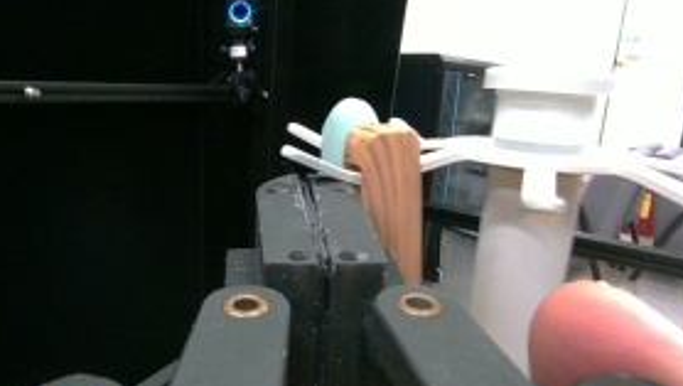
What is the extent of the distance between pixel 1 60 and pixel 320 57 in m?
0.74

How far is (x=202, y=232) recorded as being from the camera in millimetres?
1385

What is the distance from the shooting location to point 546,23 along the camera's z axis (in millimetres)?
4110

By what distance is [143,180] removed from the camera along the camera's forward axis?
1.20 m

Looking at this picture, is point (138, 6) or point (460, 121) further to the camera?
point (460, 121)

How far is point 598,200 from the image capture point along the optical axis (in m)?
3.09

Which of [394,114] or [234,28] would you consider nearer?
[234,28]

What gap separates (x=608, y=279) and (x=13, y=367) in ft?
10.23

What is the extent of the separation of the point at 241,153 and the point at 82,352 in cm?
64.0

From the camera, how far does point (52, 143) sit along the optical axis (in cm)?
101.3

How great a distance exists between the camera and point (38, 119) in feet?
3.21

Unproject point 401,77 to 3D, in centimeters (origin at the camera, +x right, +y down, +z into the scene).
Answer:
(15.0, -29.8, 142.1)

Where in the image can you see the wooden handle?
[391, 200]

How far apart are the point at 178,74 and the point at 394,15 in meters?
0.52

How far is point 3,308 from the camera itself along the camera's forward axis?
1002mm

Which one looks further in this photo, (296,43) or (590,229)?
(590,229)

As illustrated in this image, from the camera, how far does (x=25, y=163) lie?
981 mm

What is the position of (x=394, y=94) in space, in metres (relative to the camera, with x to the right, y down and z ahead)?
(0.121, -0.234, 1.311)
